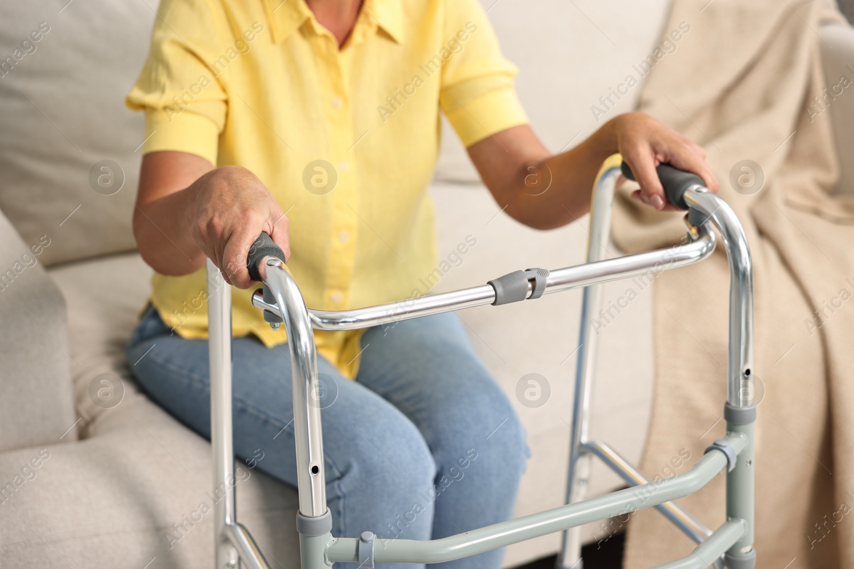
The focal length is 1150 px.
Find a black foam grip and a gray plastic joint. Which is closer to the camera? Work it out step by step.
Black foam grip: at (671, 182), depth ≈ 113.5 cm
Gray plastic joint: at (519, 286), depth ≈ 102.5 cm
Depths: 102.5 < 113.5
Answer: gray plastic joint
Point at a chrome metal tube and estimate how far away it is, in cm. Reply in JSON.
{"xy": [488, 293], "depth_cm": 101.7}
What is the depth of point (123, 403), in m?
1.398
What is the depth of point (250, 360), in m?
1.297
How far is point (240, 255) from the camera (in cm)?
97.4
